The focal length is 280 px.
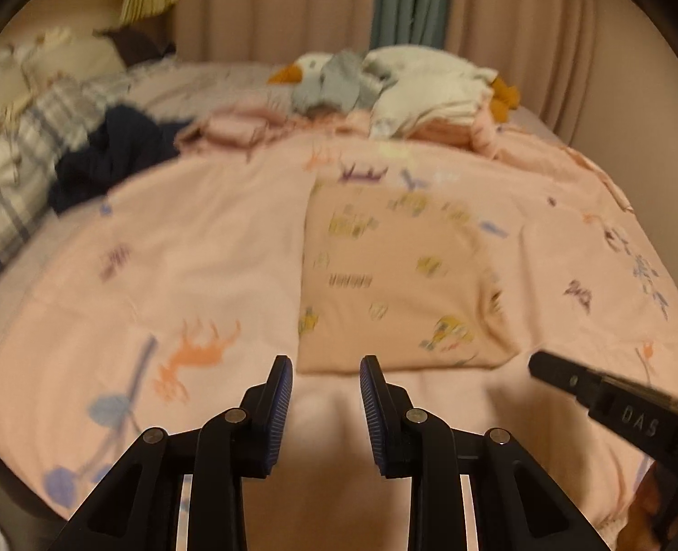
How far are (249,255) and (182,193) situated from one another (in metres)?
0.19

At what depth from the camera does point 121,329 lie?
187mm

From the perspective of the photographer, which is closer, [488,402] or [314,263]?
[488,402]

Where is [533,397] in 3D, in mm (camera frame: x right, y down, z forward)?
(157, 94, 168)

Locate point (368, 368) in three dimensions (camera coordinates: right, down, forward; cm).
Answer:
(1.1, 3.3, 9.5)

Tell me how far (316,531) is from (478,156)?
640 millimetres

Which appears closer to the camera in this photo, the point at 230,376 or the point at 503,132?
the point at 230,376

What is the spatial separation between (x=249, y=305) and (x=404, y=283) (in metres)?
0.13

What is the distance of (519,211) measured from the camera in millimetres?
391

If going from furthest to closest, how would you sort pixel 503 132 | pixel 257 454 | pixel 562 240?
pixel 503 132
pixel 562 240
pixel 257 454

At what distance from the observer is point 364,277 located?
23.5cm

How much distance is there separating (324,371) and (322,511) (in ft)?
0.31

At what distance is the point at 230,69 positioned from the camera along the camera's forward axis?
0.95 metres

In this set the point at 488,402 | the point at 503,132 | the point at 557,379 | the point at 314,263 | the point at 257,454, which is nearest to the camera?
the point at 257,454

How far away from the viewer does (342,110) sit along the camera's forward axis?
0.54 metres

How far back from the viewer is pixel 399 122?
0.51 metres

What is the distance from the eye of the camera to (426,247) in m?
0.26

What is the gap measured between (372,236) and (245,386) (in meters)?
0.17

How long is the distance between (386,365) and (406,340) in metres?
0.03

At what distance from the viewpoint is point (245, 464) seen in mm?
59

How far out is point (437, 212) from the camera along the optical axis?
0.975 feet

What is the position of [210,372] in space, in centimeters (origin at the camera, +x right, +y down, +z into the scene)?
(-9.0, 6.8, 17.4)

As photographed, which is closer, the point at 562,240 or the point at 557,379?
the point at 557,379
